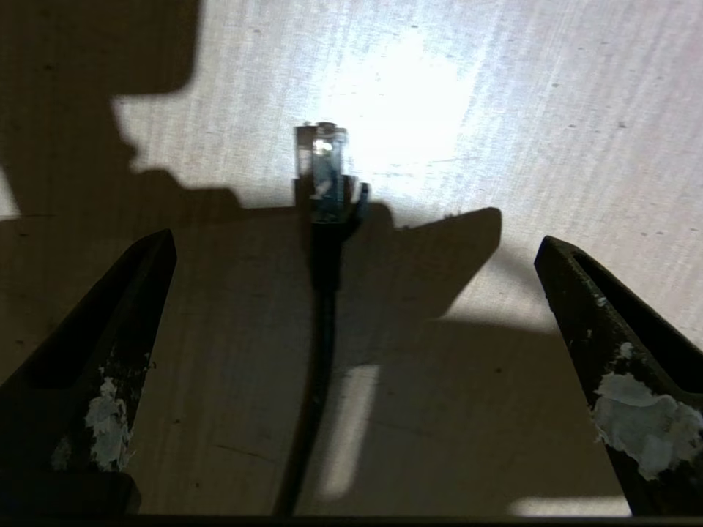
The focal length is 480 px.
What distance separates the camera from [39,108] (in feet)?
0.437

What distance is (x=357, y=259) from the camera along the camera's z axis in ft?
0.529

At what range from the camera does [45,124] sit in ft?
0.442

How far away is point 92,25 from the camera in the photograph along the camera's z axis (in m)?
0.128

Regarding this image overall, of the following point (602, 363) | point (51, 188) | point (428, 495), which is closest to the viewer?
point (602, 363)

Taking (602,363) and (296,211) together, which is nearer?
(602,363)

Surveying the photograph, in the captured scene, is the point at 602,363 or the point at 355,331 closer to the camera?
the point at 602,363

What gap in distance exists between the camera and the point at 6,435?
0.064 meters

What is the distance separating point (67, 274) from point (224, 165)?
0.065 meters

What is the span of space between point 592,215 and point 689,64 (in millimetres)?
52

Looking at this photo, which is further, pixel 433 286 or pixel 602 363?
pixel 433 286

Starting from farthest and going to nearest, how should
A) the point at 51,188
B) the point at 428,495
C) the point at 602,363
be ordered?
the point at 428,495 → the point at 51,188 → the point at 602,363

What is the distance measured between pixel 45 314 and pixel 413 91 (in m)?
0.141

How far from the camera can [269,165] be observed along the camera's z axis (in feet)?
0.478

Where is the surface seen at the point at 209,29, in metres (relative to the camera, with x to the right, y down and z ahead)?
(-0.040, -0.066, 0.131)

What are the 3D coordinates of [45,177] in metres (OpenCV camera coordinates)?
(-0.095, -0.027, 0.140)

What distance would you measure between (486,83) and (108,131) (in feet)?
0.373

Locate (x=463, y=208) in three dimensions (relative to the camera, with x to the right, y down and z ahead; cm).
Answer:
(3.6, -1.8, 15.9)

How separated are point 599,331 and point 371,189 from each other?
0.252 ft

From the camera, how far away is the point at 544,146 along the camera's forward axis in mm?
155

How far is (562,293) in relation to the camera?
123 millimetres

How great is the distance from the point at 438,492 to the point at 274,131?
6.34 inches

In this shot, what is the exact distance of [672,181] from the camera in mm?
165
